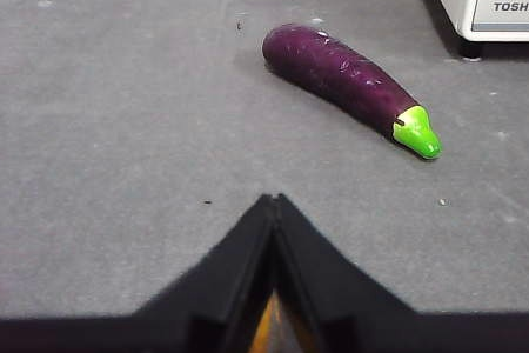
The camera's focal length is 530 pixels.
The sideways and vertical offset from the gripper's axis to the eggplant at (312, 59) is 2.8 cm right and 3.3 cm down.
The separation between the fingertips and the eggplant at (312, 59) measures 26.8 cm.
